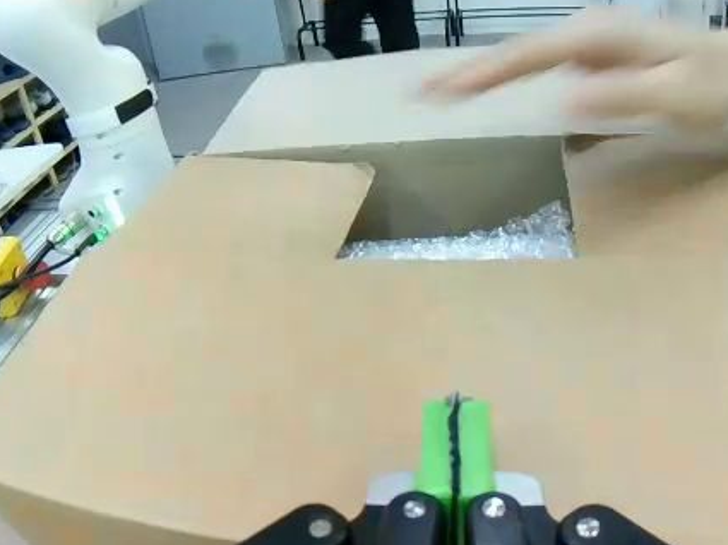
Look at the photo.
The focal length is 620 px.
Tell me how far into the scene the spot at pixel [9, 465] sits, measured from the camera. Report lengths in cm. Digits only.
17.8
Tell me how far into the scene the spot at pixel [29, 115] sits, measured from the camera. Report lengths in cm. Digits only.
278.1
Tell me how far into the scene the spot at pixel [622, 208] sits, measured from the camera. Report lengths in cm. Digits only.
25.9
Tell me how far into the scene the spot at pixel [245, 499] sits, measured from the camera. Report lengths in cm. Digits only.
15.6
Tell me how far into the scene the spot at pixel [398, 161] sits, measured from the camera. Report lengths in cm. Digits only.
35.8
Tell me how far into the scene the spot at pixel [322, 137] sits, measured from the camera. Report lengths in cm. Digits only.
36.4
